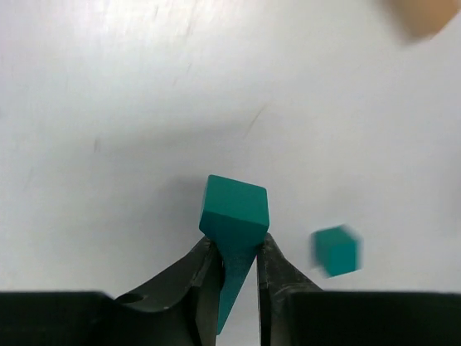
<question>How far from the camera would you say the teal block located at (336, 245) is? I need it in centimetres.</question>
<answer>23.5 cm</answer>
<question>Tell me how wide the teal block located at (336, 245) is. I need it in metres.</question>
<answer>0.034 m</answer>
